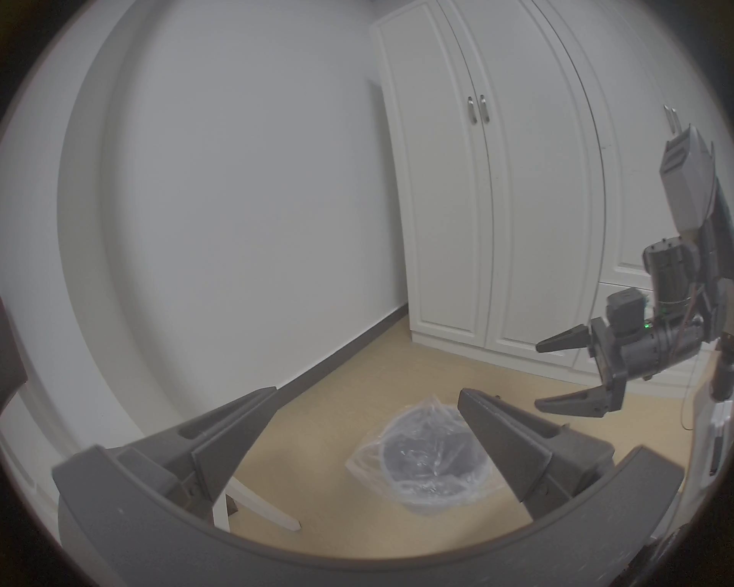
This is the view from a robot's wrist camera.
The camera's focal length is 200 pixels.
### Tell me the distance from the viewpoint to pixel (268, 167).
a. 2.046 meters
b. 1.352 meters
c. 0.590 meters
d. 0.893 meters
c.

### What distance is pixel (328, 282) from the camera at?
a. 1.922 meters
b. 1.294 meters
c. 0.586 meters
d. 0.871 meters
d.

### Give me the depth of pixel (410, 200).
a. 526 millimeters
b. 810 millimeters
b.

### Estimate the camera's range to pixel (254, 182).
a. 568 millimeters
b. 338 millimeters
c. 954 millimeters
a.

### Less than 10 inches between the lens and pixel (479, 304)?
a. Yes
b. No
b.

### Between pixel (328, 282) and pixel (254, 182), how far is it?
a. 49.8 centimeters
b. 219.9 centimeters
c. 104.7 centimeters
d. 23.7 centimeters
a.

